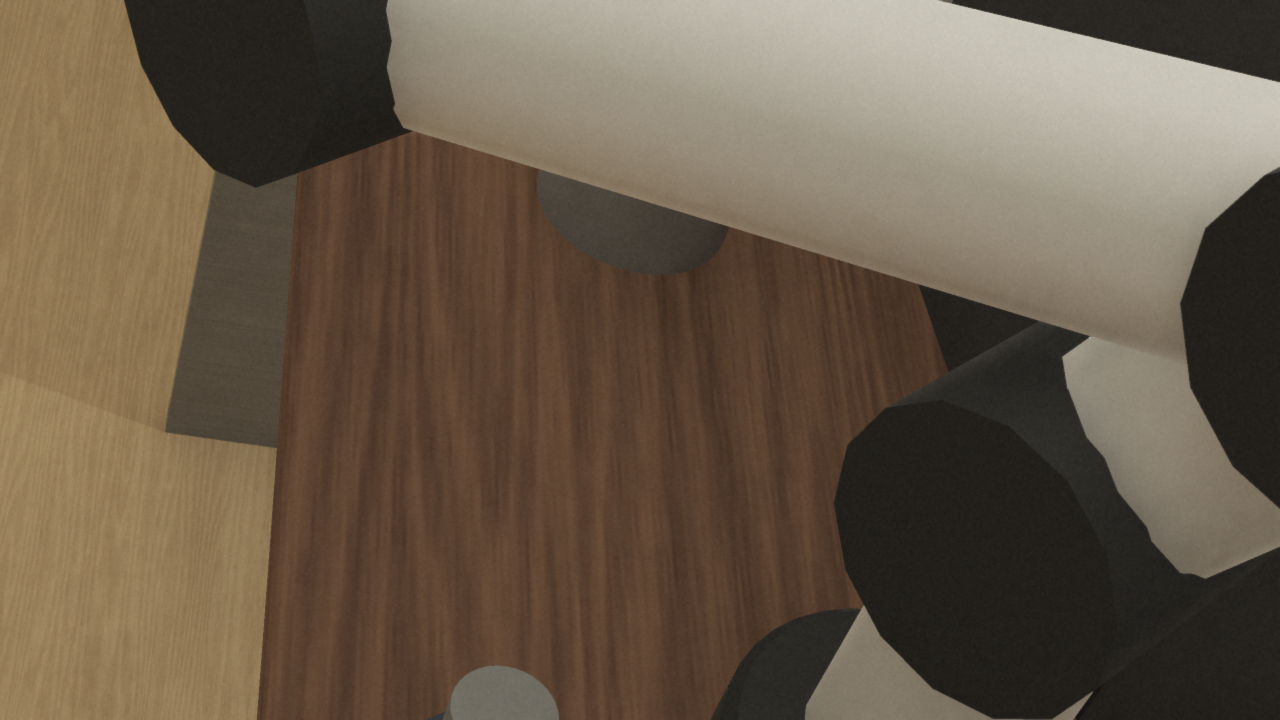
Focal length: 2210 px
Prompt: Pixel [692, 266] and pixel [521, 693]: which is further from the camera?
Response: I think pixel [692, 266].

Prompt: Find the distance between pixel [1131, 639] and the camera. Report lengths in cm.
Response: It's roughly 58 centimeters from the lens.

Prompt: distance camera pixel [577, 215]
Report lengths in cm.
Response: It's 90 centimeters away.

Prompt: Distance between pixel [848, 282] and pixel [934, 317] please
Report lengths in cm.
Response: roughly 4 centimeters

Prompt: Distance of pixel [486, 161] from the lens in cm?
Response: I'd say 93 centimeters.

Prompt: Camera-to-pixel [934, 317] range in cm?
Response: 94 centimeters, roughly.

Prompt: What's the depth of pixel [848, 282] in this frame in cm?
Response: I'd say 94 centimeters.

